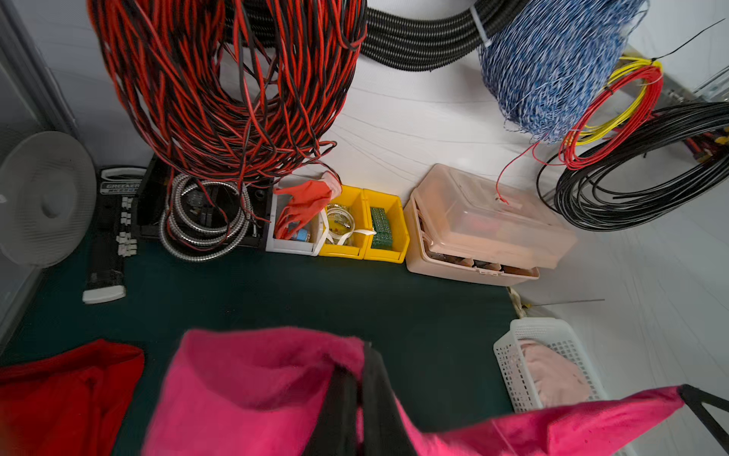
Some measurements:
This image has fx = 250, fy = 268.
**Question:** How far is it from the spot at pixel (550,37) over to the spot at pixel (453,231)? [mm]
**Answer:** Just about 381 millimeters.

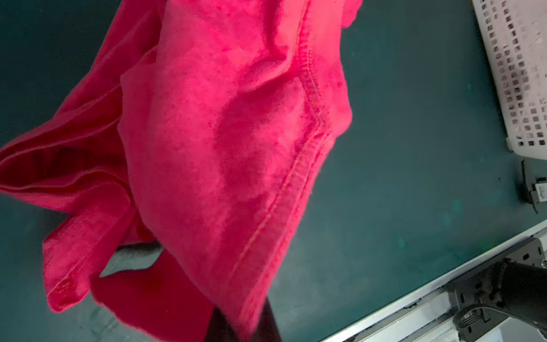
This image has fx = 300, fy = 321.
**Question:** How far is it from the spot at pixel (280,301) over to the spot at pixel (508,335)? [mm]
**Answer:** Just about 345 millimeters.

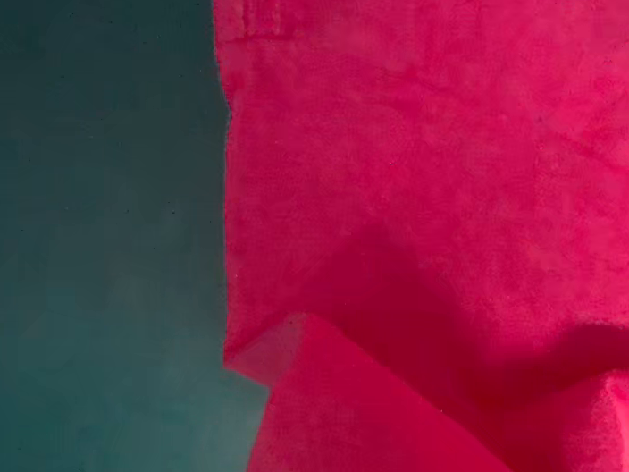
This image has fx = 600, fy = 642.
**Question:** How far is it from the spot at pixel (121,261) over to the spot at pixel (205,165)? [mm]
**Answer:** Just about 29 millimeters.

